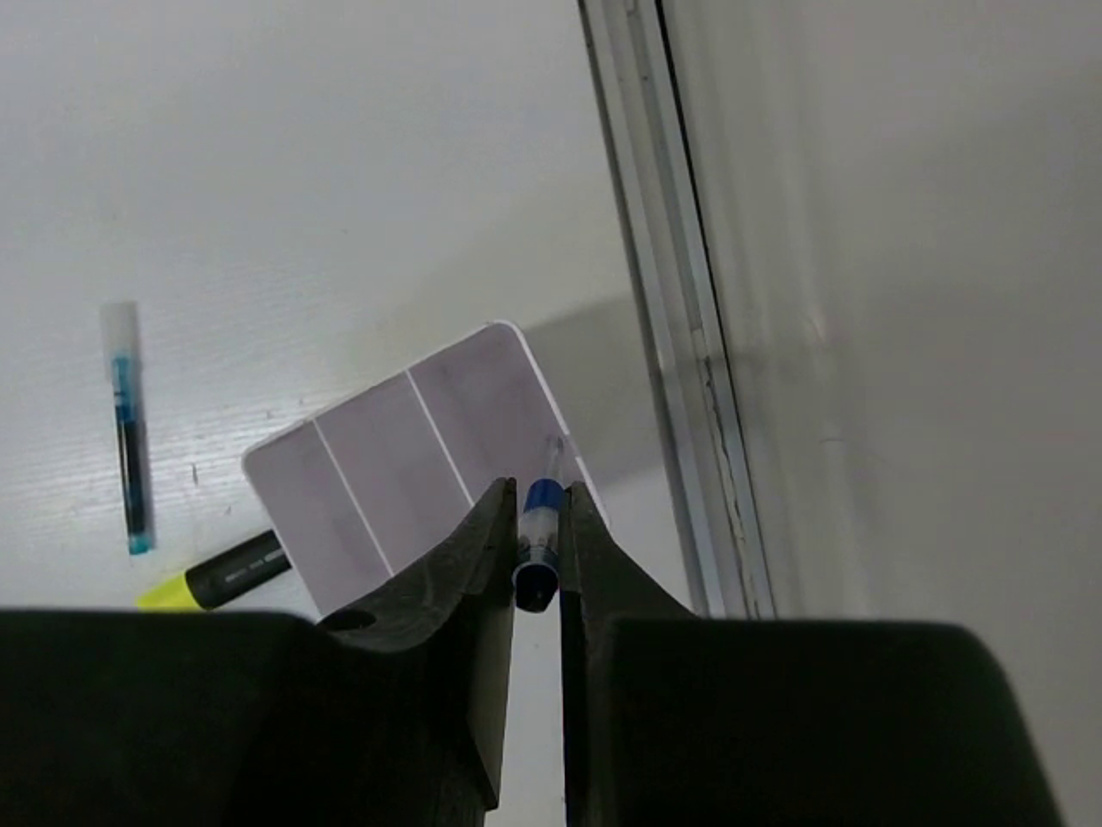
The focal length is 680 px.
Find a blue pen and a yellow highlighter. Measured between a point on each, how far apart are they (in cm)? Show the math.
Blue pen: at (124, 431), depth ≈ 37.8 cm
Yellow highlighter: at (216, 578), depth ≈ 37.3 cm
Gap across the image ≈ 9.8 cm
Depth gap = 37.8 - 37.3 = 0.5 cm
Straight-line distance = sqrt(gap across the image^2 + depth gap^2) = sqrt(9.8^2 + 0.5^2) = 9.8 cm
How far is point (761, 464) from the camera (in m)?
0.423
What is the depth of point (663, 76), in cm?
42.6
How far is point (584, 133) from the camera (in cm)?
38.1
